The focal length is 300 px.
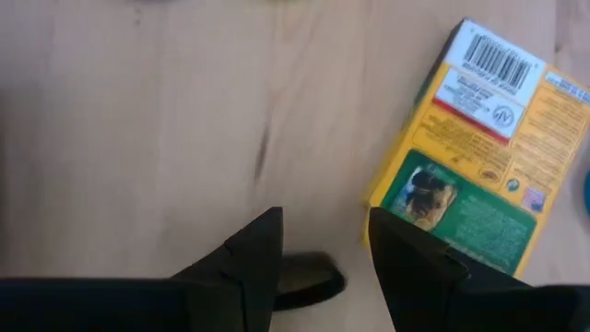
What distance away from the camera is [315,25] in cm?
13.9

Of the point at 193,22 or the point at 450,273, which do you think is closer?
the point at 450,273

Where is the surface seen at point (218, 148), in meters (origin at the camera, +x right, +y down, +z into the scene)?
(-0.035, -0.009, 0.131)

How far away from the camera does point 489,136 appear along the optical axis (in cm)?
12.8

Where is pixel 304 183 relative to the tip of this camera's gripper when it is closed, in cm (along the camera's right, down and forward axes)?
(-0.7, -1.2, 2.3)

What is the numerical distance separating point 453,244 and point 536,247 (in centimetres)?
5.0

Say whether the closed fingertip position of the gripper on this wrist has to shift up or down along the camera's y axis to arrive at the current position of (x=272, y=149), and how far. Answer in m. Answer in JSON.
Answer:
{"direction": "up", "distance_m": 0.028}

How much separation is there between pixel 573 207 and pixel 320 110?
0.421ft

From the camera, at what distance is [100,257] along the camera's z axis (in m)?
0.124

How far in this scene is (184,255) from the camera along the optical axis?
127mm

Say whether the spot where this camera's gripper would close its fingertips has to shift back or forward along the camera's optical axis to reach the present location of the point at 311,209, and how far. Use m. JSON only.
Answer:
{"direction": "forward", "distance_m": 0.022}

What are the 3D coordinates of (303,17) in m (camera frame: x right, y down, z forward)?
(0.003, -0.071, 0.139)

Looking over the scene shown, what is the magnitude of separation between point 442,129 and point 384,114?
0.025 metres

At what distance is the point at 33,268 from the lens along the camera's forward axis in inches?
4.81

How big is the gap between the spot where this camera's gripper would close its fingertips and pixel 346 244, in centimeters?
2.8

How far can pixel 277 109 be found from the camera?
134 mm

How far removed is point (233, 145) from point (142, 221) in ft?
0.166

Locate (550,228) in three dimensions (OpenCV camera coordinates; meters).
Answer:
(0.118, 0.028, 0.138)

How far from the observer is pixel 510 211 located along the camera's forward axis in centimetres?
12.5

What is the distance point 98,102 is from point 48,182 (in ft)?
0.129

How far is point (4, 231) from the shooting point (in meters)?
0.123

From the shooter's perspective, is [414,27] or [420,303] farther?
[414,27]

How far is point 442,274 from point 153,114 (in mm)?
125

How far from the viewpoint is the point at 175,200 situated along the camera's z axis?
12.8 cm
